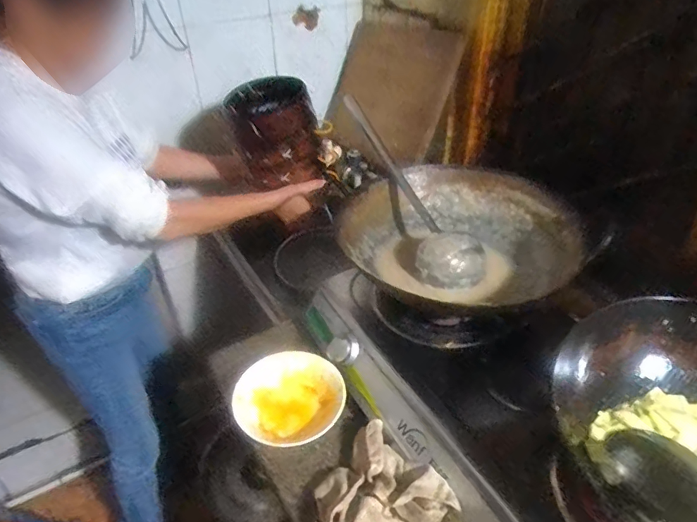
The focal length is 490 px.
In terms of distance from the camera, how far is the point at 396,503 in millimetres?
618

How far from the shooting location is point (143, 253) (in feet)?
2.94

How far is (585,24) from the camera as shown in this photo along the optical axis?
0.81 m

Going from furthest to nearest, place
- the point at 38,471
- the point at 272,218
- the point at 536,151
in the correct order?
1. the point at 38,471
2. the point at 272,218
3. the point at 536,151

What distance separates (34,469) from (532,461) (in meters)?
1.48

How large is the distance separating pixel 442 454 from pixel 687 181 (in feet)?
1.79

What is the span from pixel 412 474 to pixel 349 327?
25.7cm

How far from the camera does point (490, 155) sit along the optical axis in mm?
1064

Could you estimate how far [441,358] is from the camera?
31.50 inches

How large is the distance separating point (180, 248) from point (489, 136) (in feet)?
2.73

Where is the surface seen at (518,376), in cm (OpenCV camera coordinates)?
(26.9, 18.4, 77.1)

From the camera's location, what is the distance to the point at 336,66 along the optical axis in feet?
4.31

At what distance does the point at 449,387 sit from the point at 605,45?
612 mm

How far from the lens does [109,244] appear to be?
866 millimetres

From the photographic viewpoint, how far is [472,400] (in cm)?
78.4

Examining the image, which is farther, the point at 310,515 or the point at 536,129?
the point at 536,129

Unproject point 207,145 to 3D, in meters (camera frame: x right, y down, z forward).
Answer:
(-0.304, -0.249, 1.052)

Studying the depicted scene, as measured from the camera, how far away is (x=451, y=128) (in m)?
1.08

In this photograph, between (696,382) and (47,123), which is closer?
(696,382)

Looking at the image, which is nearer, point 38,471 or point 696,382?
point 696,382

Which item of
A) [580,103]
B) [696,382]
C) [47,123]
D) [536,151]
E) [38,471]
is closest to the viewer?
[696,382]

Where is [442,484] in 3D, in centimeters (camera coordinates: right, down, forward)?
(12.1, 28.9, 63.1)

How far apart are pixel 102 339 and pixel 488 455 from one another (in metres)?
0.78
